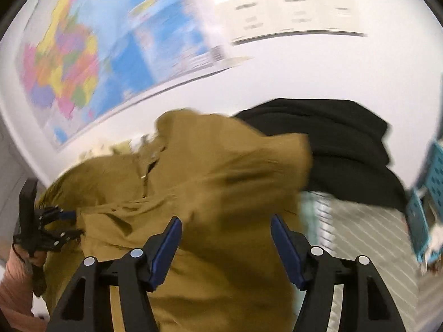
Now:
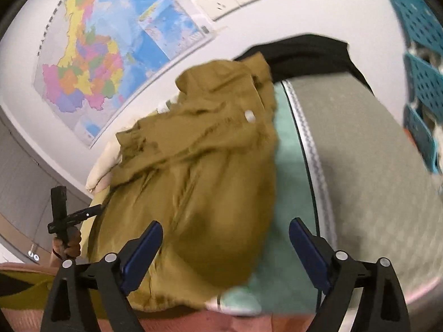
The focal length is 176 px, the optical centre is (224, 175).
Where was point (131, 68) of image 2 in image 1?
[107, 79]
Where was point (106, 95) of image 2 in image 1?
[76, 103]
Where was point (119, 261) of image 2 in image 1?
on the gripper
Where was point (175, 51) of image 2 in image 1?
[166, 73]
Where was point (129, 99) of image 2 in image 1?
[99, 118]
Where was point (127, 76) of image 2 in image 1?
[101, 89]
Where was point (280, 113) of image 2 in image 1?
hidden
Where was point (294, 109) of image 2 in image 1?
hidden
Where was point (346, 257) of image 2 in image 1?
on the gripper
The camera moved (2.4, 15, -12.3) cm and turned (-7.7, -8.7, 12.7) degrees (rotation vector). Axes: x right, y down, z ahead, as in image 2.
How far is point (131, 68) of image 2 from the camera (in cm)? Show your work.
Match in image 1: (107, 79)
Lens distortion: too large to triangulate
Depth ~ 46.1 cm
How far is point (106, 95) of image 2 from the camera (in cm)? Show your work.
Match in image 1: (76, 103)
Lens distortion: too large to triangulate
Depth ~ 54.9 cm
